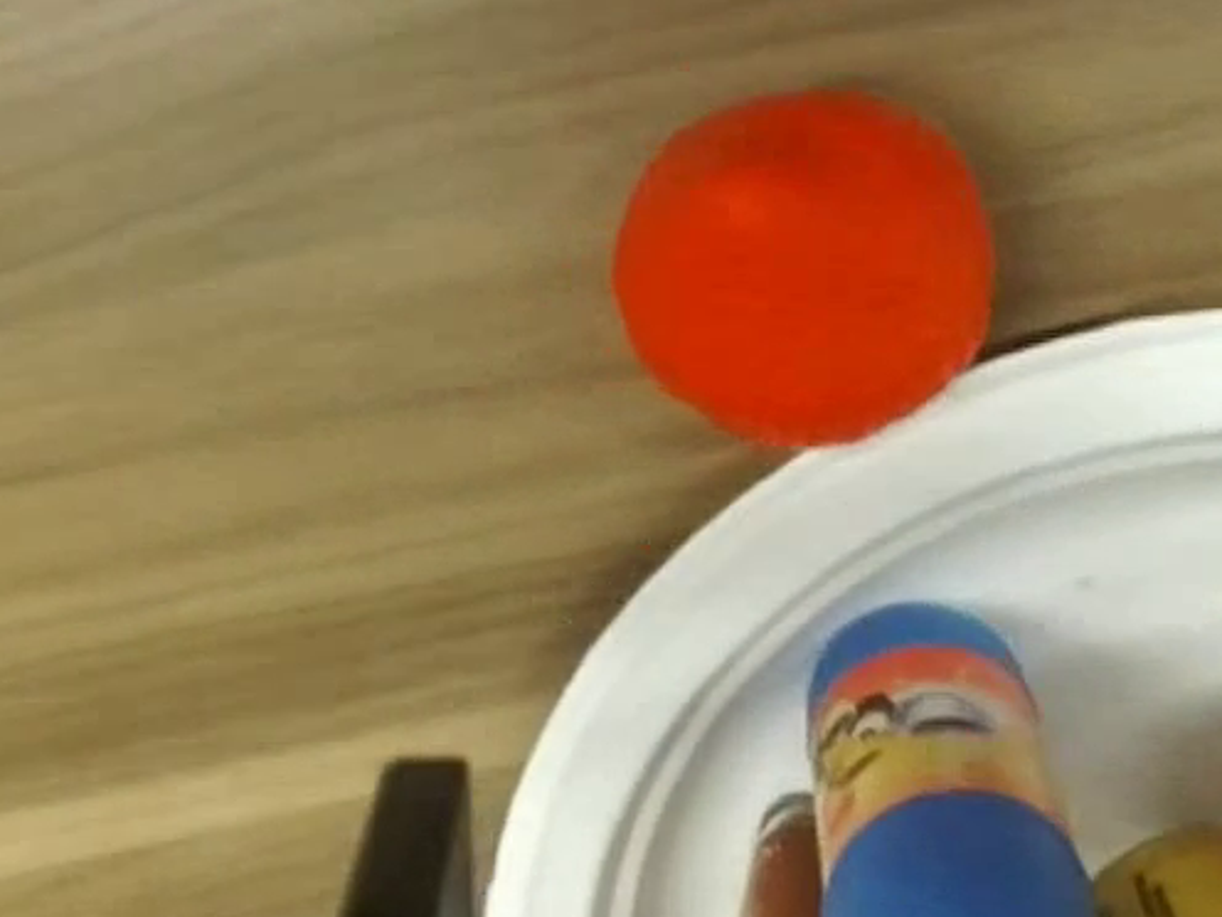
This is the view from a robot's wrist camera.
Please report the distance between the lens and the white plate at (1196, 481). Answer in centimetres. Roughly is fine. About 25 centimetres.
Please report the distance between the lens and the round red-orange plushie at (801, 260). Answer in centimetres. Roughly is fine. About 20 centimetres.
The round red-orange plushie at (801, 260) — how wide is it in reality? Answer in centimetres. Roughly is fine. That'd be about 4 centimetres.
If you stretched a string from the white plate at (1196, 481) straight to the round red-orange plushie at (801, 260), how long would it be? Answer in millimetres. Roughly 81 millimetres in a straight line.
